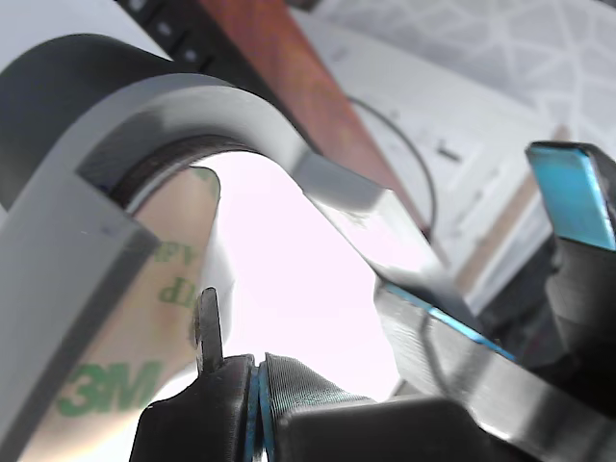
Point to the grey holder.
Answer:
[116,202]

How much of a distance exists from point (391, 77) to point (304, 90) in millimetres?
1309

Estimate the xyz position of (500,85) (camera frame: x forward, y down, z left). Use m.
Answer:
(1.997, -0.516, -0.582)

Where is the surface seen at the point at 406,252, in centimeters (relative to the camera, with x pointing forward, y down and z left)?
(14.1, 0.1, -1.9)

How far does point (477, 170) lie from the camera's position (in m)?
1.674

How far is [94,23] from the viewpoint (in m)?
0.142

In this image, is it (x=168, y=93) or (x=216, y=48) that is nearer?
(x=168, y=93)

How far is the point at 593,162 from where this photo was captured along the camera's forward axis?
0.508 feet

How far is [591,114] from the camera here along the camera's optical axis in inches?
77.64

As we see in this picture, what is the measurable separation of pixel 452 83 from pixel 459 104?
9.4cm

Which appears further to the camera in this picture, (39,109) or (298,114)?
(298,114)

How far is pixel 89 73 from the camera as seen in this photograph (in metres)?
0.119

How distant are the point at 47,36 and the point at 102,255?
0.078m

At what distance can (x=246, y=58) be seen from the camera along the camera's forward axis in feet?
1.771

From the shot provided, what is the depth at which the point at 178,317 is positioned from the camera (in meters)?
0.119

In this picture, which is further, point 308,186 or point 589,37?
point 589,37

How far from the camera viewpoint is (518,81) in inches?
78.76

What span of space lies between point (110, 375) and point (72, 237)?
0.108ft

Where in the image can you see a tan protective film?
(145,328)
